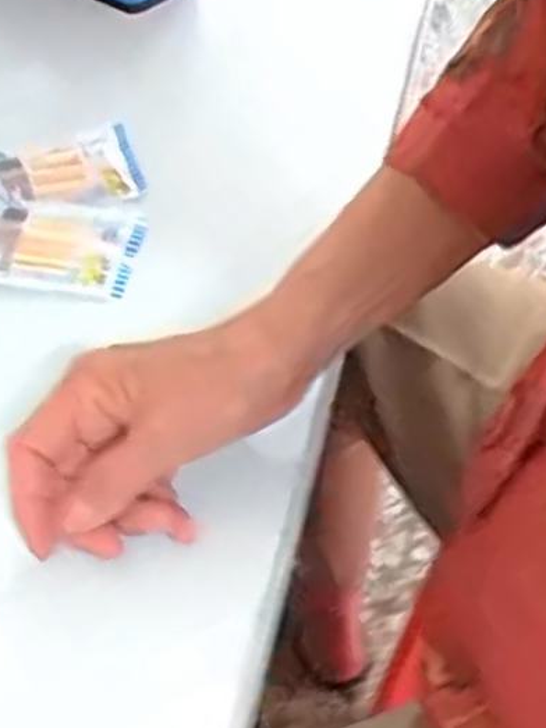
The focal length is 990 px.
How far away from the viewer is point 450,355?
0.62m

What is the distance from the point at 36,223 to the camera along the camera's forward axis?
53.7cm

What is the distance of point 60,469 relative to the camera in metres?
0.40

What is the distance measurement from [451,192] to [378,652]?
2.477ft

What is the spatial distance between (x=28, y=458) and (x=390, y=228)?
172 mm

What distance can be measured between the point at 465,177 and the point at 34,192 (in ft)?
0.85

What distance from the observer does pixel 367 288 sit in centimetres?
40.4

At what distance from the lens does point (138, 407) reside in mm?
383

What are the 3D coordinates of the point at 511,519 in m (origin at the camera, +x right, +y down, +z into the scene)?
(0.091, 0.060, 0.381)

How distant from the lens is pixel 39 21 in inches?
40.19

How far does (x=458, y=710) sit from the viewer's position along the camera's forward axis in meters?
0.43

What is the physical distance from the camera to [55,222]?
538 mm

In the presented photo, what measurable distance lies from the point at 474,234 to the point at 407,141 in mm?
51

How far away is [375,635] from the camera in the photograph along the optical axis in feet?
3.55

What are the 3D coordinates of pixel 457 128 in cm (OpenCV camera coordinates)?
(7.4, -9.4, 39.8)

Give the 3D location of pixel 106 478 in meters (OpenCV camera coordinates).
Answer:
(-0.065, 0.044, 0.382)
